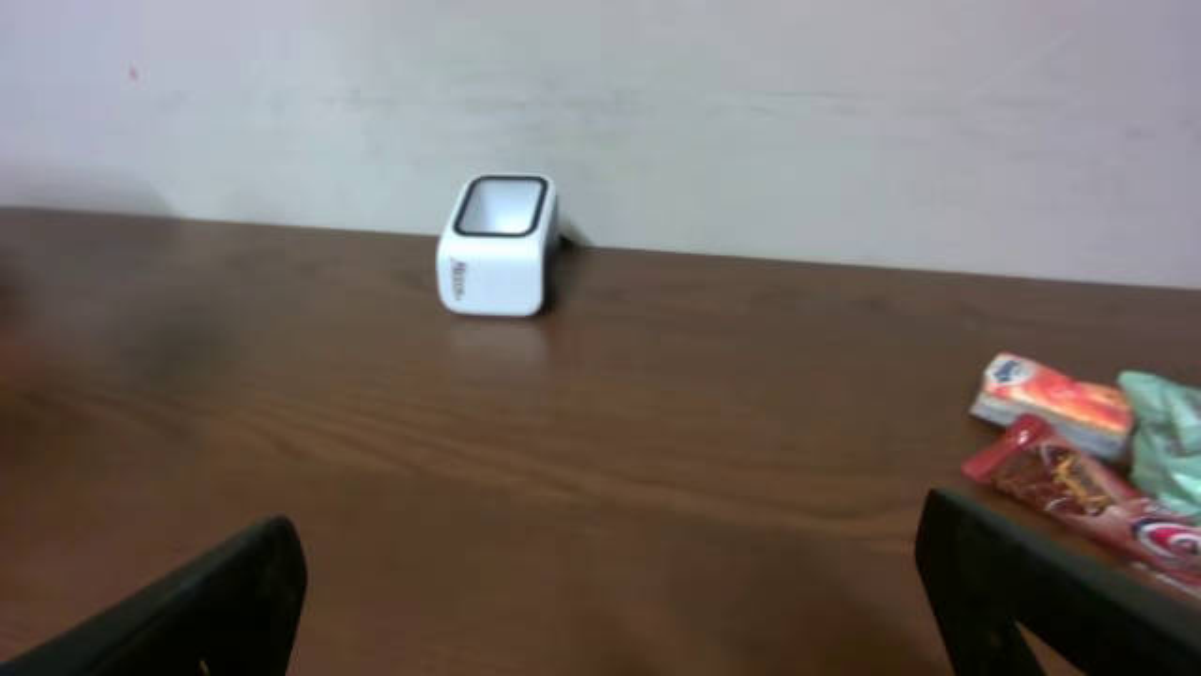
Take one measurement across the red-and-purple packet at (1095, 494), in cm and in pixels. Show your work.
Real size ≈ 3.4 cm
Edges: (1078, 529), (1108, 469)
Size in the image = √((1108 - 1078)² + (529 - 469)²) = 67 px
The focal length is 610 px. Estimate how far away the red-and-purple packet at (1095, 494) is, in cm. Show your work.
Depth = focal length × real size / size in the image = 610 × 3.4 / 67 = 31.0 cm
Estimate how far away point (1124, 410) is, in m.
0.343
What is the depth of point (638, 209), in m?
0.610
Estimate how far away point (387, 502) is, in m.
0.335
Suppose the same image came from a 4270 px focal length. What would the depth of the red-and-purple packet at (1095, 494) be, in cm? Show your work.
Depth = focal length × real size / size in the image = 4270 × 3.4 / 67 = 216.7 cm
